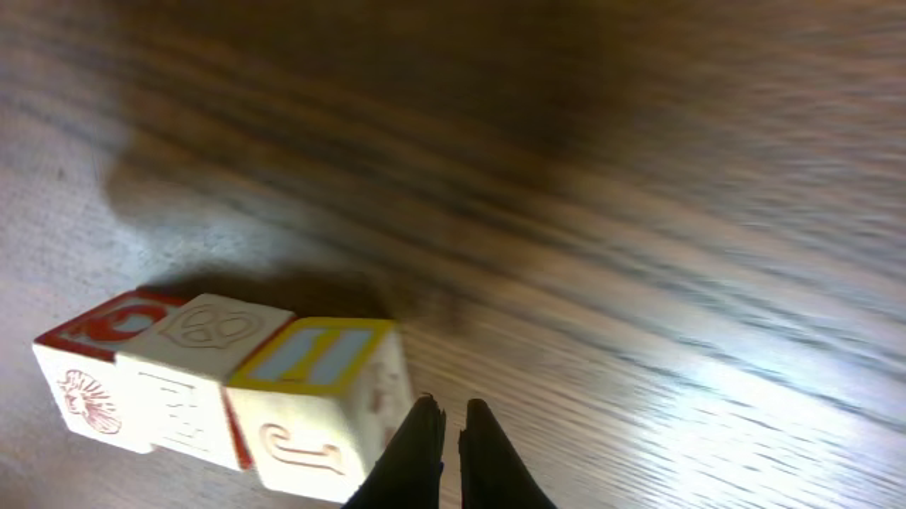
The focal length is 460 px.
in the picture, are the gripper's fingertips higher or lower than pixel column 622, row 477 Higher
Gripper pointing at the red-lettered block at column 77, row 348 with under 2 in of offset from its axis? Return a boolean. False
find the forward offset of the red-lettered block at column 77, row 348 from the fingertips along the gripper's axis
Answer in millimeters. 23 mm
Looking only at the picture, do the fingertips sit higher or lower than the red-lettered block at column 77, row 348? Lower
